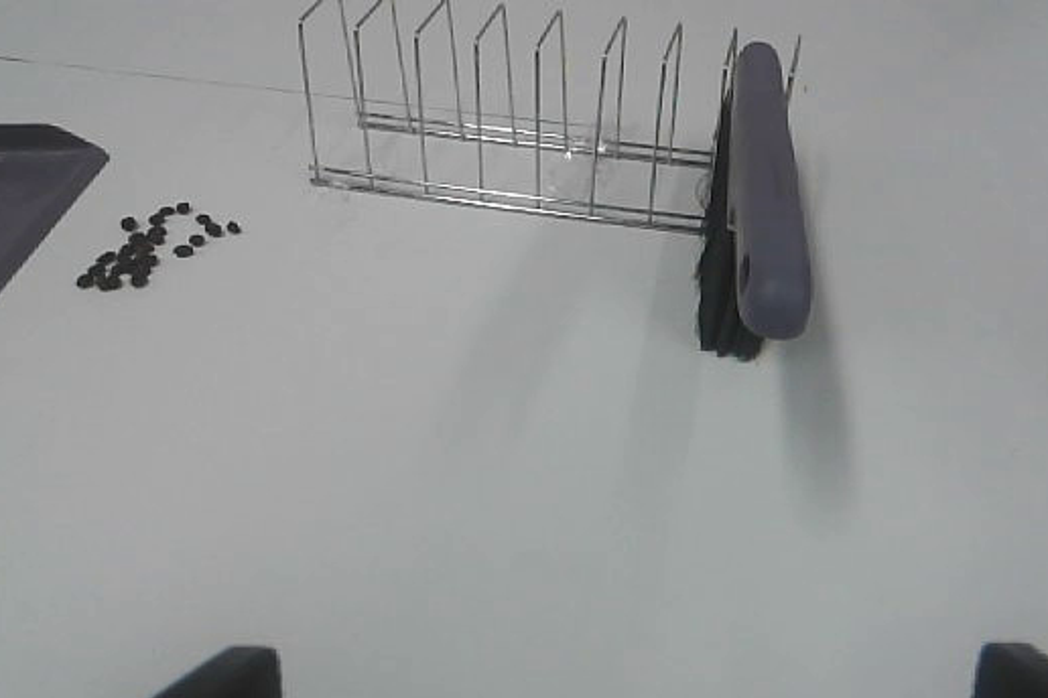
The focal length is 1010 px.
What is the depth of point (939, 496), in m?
0.490
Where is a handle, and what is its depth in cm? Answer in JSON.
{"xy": [774, 274], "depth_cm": 38.4}
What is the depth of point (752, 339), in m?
0.566
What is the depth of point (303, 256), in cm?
60.1
